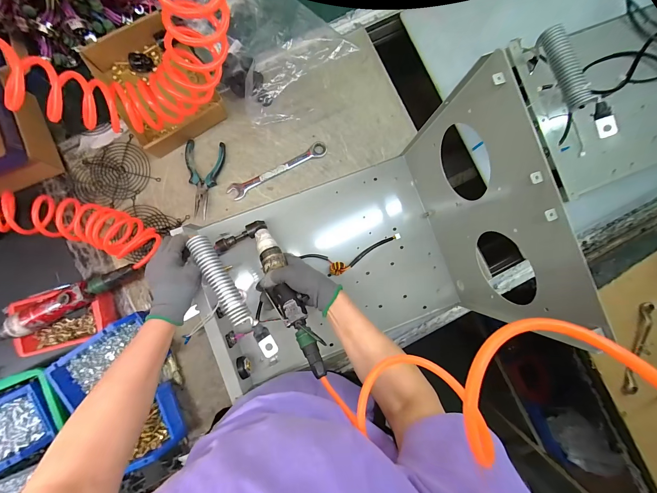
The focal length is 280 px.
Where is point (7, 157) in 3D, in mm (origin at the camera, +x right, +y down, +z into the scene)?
(-528, -146, 454)

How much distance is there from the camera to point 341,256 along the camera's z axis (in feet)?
1.855

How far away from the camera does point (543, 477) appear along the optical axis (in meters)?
0.902

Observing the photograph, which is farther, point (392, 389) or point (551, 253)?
point (392, 389)

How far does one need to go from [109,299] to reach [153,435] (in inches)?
10.31

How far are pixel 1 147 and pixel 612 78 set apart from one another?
46.09 inches

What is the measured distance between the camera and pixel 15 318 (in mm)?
453

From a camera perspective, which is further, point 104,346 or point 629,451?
point 629,451

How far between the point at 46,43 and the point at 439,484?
0.883 meters

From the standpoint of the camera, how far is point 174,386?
540mm

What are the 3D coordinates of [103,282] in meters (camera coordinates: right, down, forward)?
(-0.376, 0.061, 0.462)

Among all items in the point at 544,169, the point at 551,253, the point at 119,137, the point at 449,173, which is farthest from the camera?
the point at 119,137

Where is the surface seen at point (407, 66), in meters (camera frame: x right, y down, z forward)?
(0.191, -0.433, 0.664)

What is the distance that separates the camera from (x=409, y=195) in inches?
22.25

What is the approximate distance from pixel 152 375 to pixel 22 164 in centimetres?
44.3

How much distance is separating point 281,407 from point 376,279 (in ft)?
0.952

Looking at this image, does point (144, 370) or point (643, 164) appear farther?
point (643, 164)

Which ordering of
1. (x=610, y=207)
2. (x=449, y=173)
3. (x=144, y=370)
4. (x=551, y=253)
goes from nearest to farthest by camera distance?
(x=551, y=253) → (x=144, y=370) → (x=449, y=173) → (x=610, y=207)

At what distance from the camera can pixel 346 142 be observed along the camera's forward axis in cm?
58.8

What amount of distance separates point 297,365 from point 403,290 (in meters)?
0.257

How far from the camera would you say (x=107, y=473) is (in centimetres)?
28.7

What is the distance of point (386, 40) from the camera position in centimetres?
67.2

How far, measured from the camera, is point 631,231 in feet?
1.982
